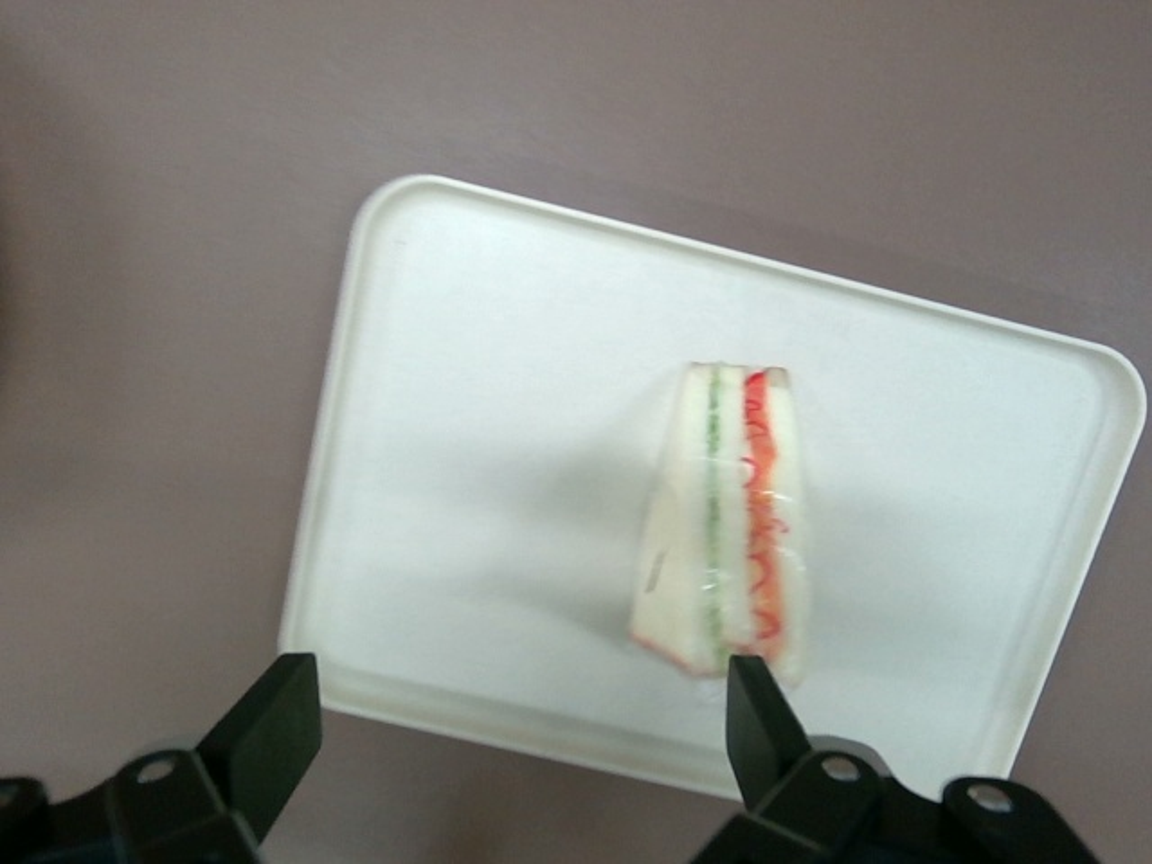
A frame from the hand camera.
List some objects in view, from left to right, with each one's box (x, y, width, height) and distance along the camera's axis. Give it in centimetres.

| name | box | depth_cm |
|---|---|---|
| white plastic tray | [281, 176, 864, 620] | 33.6 |
| wrapped sandwich | [630, 364, 180, 322] | 26.7 |

